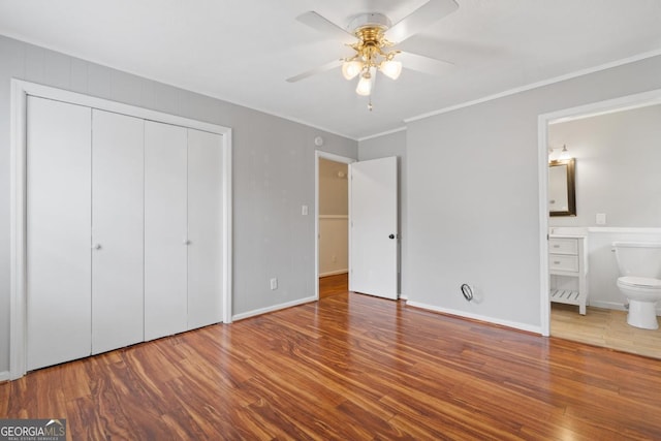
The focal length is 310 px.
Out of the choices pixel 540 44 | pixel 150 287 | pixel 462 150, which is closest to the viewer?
pixel 540 44

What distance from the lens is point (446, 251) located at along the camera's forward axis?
3.54 m

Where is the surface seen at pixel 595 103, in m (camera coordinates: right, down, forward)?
(2.27, -1.00, 2.62)

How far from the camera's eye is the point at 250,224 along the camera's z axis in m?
3.47

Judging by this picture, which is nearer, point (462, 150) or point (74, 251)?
point (74, 251)

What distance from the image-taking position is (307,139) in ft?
13.4

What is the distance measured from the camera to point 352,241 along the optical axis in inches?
185

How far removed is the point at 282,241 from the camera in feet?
12.5

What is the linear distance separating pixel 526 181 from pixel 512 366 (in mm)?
1713

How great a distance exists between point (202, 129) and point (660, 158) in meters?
4.94

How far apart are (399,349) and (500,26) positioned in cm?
251

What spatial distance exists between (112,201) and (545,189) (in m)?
3.83

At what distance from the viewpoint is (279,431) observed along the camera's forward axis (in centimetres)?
161

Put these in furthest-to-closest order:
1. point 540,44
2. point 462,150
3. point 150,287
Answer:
point 462,150, point 150,287, point 540,44

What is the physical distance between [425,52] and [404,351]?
94.4 inches

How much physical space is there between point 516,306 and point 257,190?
9.83 feet

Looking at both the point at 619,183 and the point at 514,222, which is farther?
the point at 619,183

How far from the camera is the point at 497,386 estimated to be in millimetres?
2016

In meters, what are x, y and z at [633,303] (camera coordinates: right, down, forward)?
(3.05, 0.83, 3.08)

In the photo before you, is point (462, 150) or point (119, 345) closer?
point (119, 345)

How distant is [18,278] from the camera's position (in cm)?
210

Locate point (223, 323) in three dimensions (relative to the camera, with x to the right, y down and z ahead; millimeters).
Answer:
(-1133, 1095, 3238)

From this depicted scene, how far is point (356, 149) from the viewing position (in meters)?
4.82
